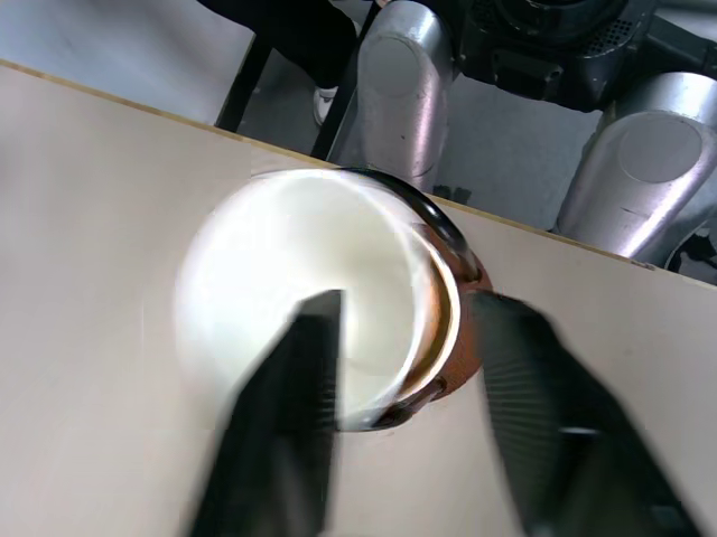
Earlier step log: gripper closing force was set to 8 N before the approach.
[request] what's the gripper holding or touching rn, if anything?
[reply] Seems to be a white cup or bowl
[request] hey which is further back, point (264, 67) or point (681, 118)
Format: JSON
[reply] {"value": "point (264, 67)"}
[request] Would you say the top cup at pixel (280, 252) or point (649, 137) is farther from the camera? Format: JSON
[reply] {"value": "point (649, 137)"}
[request] Not the pixel distance, the real one: how far is point (484, 55) from point (663, 44)? [inches] Round it. Format: JSON
[reply] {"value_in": 5}
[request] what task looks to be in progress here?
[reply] The robot seems to be stacking or unstacking round cup-like containers on a table.
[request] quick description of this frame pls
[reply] A wrist-camera view of two dark gripper fingers at a blurry white round container overlapping a brown one with a dark rim on a pale tabletop, with silver and black robot parts beyond the table edge.
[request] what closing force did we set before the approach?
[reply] The closing force was set to 8 N.
